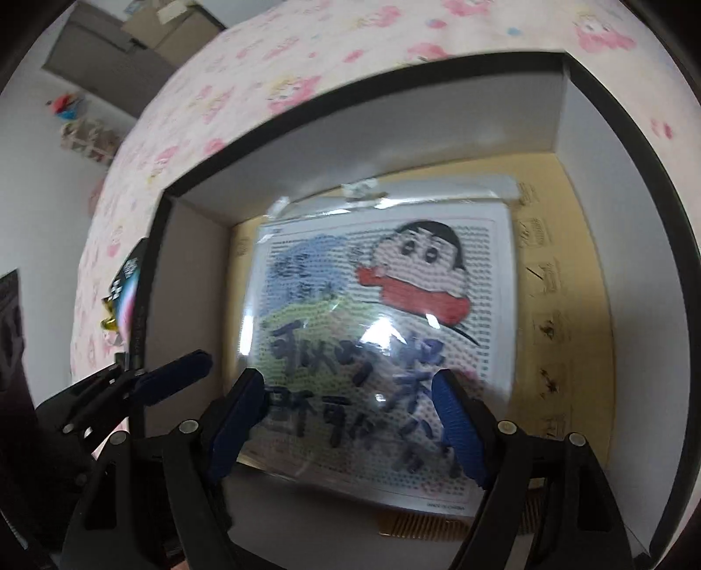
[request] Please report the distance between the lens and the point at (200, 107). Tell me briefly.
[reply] Somewhere near 392mm.
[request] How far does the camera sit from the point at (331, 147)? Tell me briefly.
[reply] Its depth is about 147mm.
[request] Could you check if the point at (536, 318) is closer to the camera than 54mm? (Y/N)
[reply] N
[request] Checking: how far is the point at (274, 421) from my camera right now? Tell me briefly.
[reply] The depth is 165mm.
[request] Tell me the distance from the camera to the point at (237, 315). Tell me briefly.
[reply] Close to 211mm.
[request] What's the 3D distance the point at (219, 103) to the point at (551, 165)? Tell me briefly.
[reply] That's roughly 506mm.
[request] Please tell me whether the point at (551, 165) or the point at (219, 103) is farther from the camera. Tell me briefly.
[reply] The point at (219, 103), it's more distant.
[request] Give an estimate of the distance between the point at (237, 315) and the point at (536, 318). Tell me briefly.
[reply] About 212mm, straight-line.
